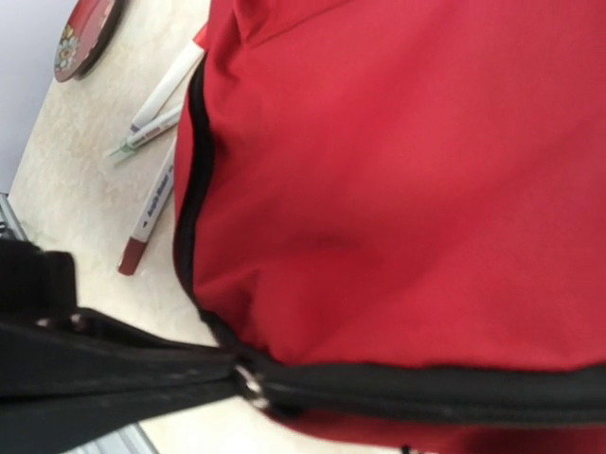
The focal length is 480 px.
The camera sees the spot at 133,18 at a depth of 47.6 centimetres.
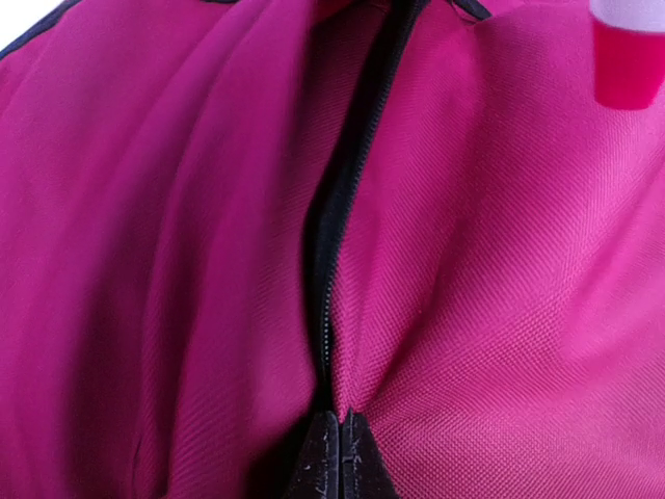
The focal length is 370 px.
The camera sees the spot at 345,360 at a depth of 8.6 centimetres.
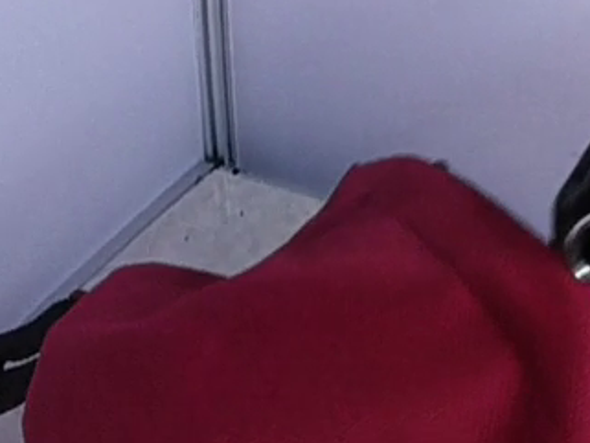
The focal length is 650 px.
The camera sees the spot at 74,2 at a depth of 58.2 centimetres.
